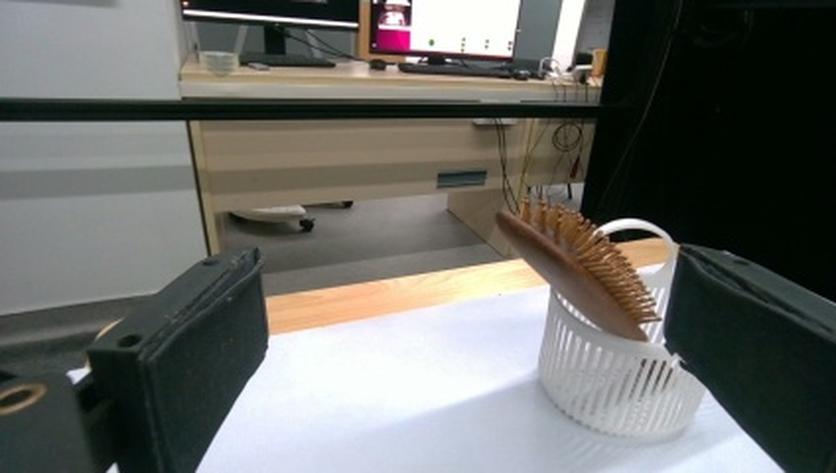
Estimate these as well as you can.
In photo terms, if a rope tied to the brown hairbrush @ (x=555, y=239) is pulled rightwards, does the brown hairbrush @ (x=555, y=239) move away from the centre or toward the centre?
away from the centre
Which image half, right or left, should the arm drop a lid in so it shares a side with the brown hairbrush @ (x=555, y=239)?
right
